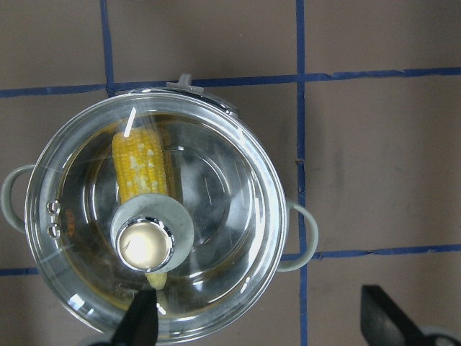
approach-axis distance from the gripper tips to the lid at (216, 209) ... 0.242 meters
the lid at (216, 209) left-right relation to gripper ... left
